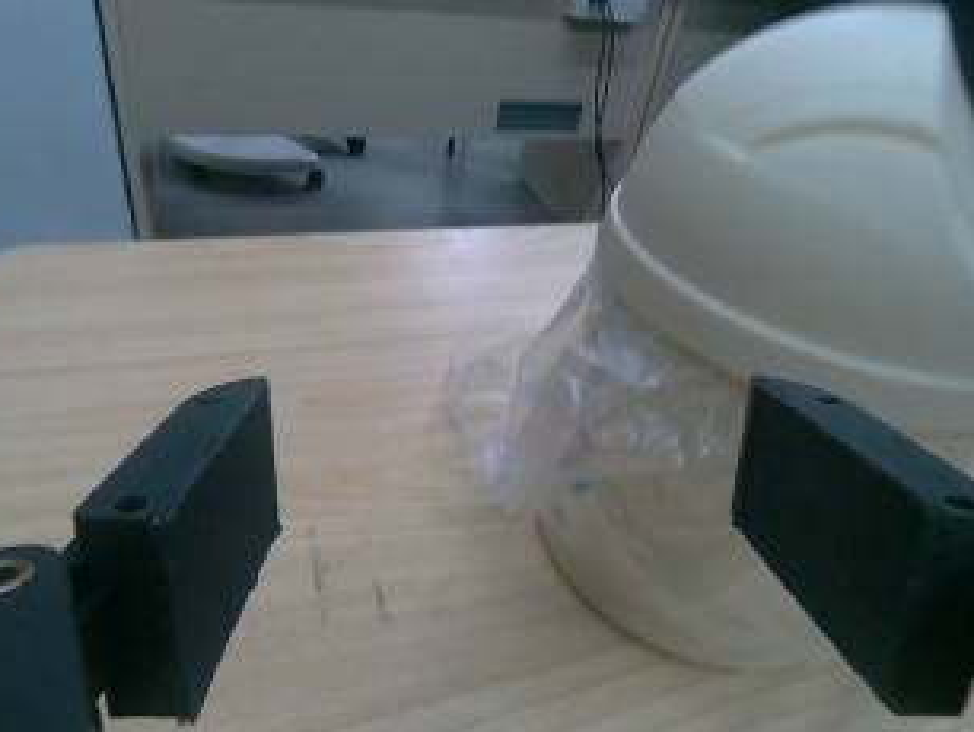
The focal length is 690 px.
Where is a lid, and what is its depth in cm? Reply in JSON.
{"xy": [822, 246], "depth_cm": 16.0}
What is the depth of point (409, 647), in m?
0.24
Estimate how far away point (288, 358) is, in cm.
36.5
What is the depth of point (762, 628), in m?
0.21
